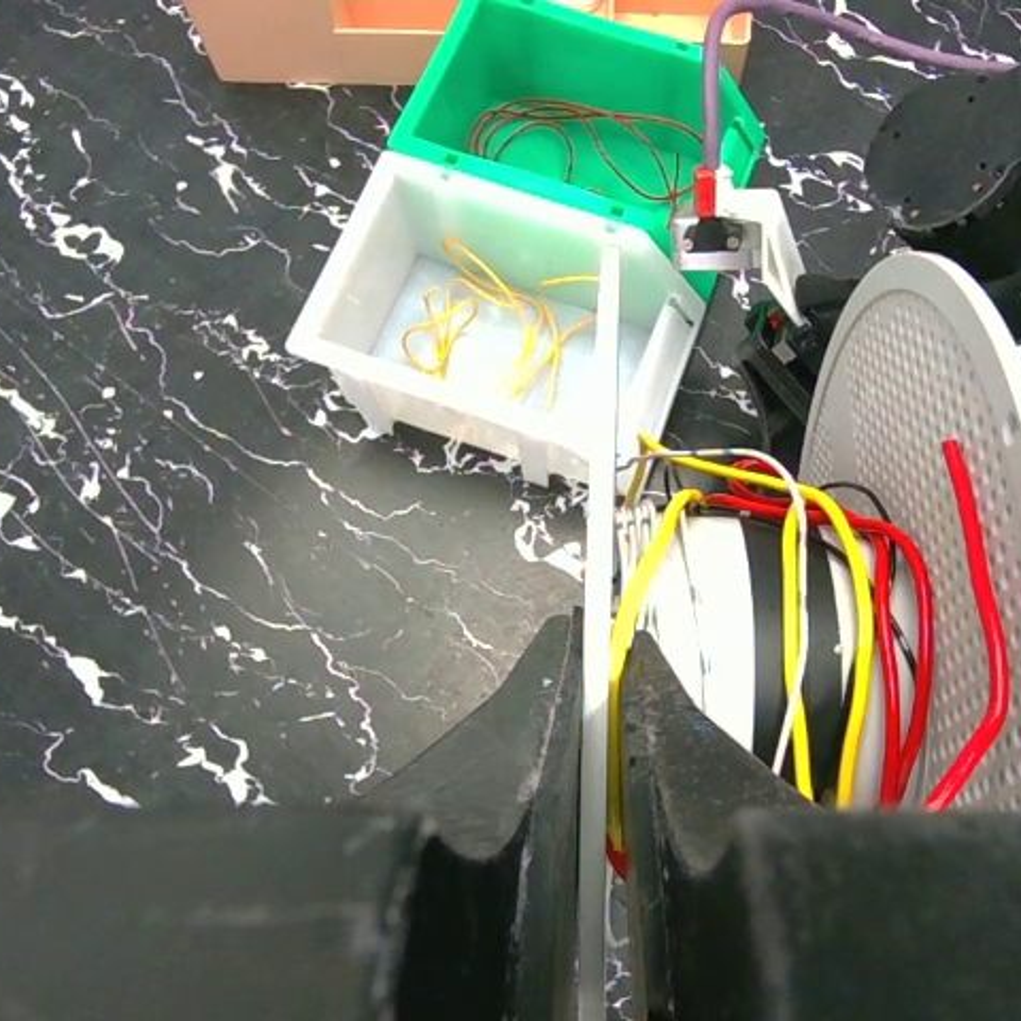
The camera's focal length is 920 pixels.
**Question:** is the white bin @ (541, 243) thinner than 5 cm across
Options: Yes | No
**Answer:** No

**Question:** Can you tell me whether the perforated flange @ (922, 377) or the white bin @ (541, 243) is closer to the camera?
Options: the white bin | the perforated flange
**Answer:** the perforated flange

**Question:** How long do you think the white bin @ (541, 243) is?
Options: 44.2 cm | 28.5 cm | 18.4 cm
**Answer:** 18.4 cm

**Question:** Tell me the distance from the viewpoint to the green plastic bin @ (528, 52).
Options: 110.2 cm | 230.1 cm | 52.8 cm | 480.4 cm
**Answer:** 52.8 cm

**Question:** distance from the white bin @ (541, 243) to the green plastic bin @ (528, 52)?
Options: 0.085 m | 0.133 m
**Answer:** 0.133 m

